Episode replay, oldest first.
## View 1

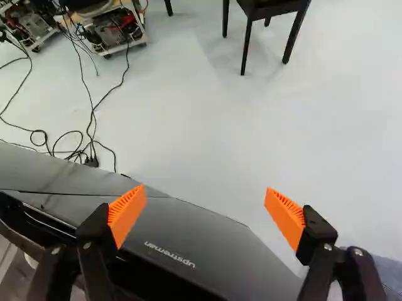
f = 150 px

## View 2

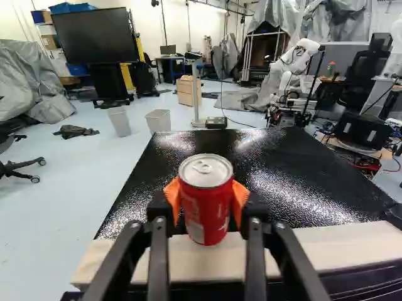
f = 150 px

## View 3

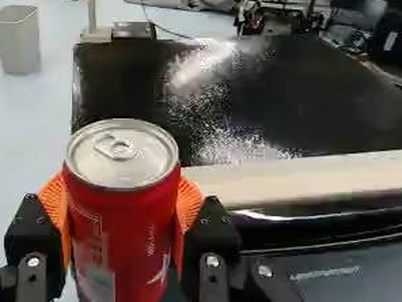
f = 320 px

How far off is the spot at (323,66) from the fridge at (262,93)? ~6.0 inches
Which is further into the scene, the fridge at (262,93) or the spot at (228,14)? the spot at (228,14)
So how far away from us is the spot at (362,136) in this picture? ~17.0 inches
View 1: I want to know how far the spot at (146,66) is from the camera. ~49.7 inches
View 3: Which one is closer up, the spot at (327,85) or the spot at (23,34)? the spot at (327,85)
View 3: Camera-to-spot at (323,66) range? ~22.7 inches
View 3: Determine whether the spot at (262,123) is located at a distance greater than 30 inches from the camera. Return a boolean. false
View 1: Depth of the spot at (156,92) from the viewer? ~46.4 inches
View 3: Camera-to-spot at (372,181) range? ~14.4 inches
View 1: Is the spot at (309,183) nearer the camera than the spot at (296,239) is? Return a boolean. false
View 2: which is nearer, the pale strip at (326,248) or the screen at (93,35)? the pale strip
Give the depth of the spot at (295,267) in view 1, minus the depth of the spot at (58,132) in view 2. -65.5 inches
